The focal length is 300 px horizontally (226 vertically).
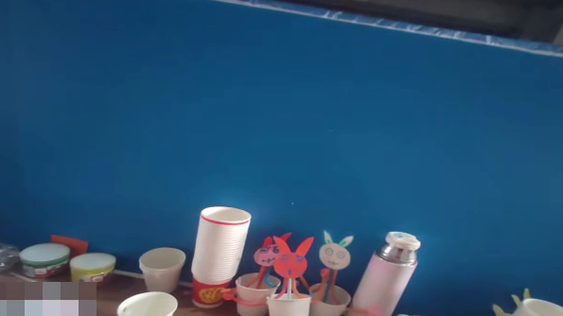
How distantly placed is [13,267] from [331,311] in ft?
1.84

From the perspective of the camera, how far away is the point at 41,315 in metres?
0.36

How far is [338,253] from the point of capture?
0.45 m

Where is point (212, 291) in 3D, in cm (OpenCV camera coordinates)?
(-11.3, 28.6, 43.9)

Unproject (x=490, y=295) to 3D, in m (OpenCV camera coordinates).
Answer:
(0.361, 0.313, 0.441)

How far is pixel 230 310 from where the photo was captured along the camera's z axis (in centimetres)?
44.9

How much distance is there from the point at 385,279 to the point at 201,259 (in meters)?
0.28

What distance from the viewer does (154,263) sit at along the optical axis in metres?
0.45

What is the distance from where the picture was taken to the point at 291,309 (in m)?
0.39

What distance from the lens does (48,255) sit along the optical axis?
1.622ft

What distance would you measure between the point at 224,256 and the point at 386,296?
0.26 m

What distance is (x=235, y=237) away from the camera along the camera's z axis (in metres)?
0.44

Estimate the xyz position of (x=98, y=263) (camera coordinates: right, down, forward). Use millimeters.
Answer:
(-319, 246, 494)

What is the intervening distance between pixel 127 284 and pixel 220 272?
0.19 meters

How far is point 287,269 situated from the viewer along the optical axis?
42.8cm

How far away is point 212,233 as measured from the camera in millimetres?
425
